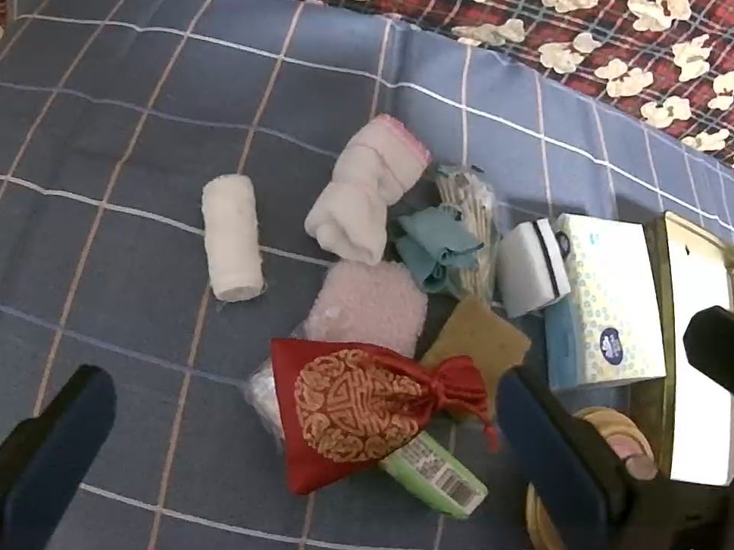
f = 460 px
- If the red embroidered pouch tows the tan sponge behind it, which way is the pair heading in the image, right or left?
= left
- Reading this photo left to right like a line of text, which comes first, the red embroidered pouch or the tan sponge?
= the red embroidered pouch
